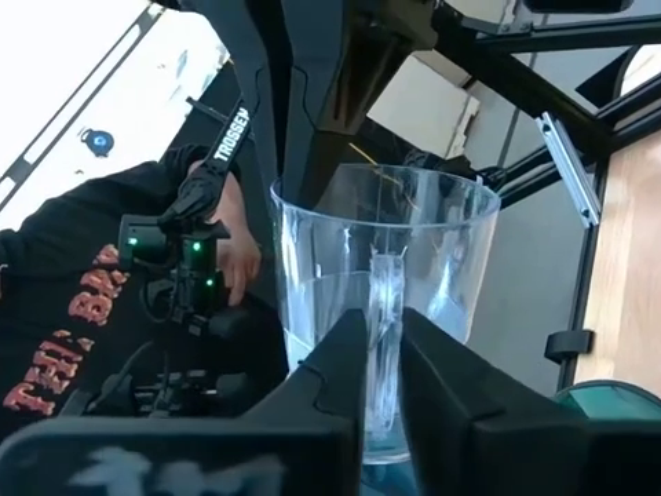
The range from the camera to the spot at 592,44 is 0.46 metres.
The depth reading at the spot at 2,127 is 2.46 metres.
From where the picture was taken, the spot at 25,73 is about 2.57 metres away.
